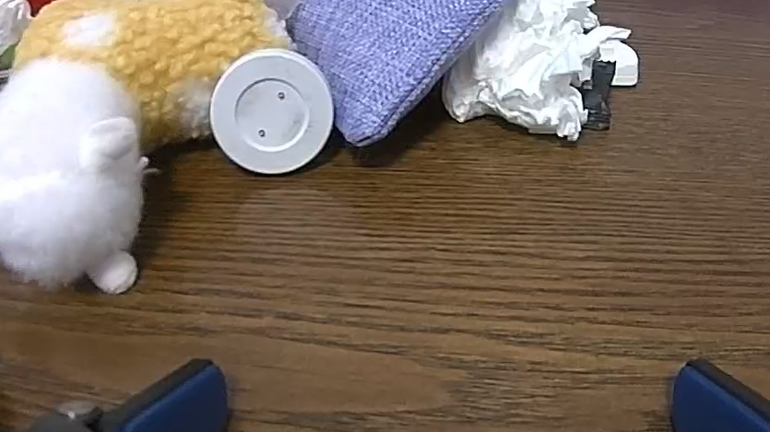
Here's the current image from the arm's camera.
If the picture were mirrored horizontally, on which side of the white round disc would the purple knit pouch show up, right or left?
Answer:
left
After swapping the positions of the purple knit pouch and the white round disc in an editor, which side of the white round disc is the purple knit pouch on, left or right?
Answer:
left
